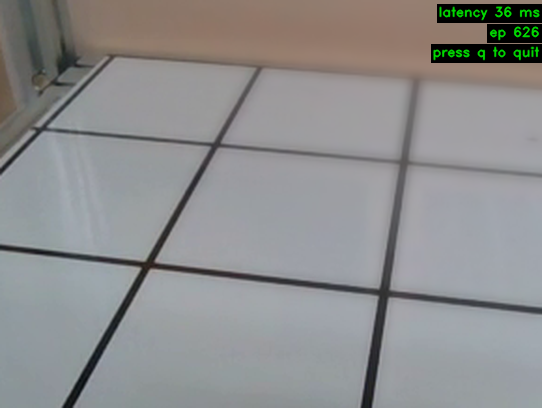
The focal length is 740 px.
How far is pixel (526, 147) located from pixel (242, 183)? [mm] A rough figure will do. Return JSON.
{"estimate_mm": 152}
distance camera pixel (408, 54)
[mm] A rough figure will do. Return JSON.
{"estimate_mm": 487}
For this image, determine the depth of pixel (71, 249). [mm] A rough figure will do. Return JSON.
{"estimate_mm": 327}
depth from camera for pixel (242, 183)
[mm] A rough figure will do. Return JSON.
{"estimate_mm": 364}
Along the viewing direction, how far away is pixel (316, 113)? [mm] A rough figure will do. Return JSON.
{"estimate_mm": 420}
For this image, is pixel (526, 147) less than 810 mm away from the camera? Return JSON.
{"estimate": true}
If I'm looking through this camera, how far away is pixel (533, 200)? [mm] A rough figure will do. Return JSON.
{"estimate_mm": 342}
